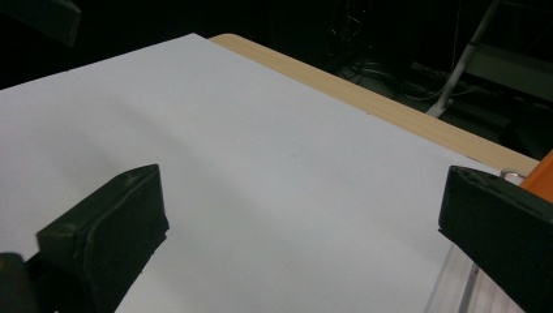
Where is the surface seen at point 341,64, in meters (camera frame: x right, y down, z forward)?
(0.412, -0.579, 1.793)

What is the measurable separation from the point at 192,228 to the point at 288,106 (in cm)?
22.5

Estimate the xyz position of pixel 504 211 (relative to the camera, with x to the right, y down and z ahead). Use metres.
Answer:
(0.056, 0.014, 0.069)

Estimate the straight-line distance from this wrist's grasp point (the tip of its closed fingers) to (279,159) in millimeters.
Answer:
218

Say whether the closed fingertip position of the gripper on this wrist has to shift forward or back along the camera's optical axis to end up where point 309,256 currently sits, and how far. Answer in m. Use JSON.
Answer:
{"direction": "forward", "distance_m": 0.134}

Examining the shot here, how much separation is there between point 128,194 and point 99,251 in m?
0.015

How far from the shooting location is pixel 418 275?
238 mm

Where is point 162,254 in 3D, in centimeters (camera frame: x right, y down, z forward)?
(-9.6, 8.4, 23.9)

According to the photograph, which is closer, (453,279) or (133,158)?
(453,279)

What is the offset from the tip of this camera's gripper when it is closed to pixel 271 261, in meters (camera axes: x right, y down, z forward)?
(-0.012, 0.083, 0.129)

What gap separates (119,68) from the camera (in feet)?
1.513

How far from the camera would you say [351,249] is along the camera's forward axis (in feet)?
0.827

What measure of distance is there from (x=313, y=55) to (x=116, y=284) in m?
1.710

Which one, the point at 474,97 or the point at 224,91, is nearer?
the point at 224,91

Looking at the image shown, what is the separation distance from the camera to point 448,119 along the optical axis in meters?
1.570

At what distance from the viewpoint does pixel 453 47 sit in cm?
152.6

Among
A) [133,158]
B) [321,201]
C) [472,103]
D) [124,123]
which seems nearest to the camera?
[321,201]

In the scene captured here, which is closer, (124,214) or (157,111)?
(124,214)

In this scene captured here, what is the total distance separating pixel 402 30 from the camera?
5.219 ft

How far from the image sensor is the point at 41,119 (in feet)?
1.175

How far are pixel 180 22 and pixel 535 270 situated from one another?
1494mm

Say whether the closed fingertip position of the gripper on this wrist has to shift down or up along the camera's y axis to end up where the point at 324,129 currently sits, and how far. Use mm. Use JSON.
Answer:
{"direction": "up", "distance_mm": 41}

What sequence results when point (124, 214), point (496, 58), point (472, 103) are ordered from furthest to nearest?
point (472, 103), point (496, 58), point (124, 214)

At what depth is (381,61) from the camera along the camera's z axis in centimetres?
180.5

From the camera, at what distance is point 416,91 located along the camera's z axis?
5.685ft

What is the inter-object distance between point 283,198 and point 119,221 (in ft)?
0.759

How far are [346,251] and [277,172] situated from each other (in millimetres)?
110
